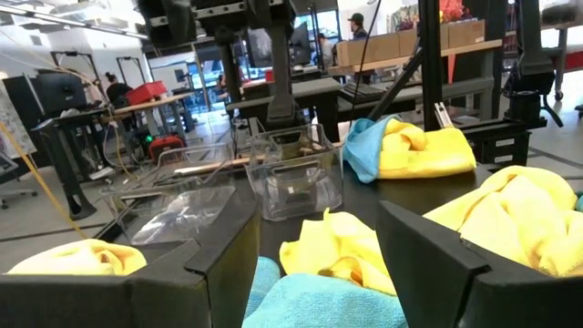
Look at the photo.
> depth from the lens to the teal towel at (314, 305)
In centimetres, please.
It's about 22.3 cm away.
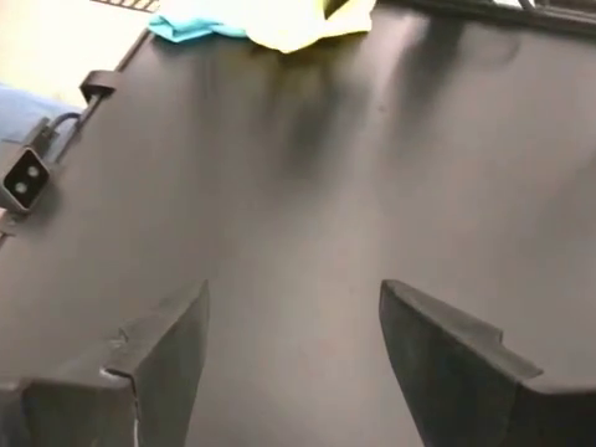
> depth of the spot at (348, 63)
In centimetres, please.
It's about 47.5 cm away.
